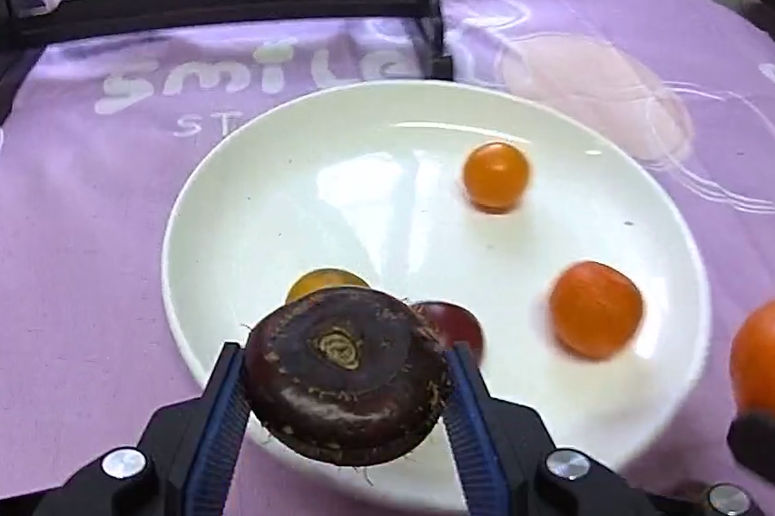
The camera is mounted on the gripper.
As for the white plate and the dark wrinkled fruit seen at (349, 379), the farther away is the white plate.
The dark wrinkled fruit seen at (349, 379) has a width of 4 cm.
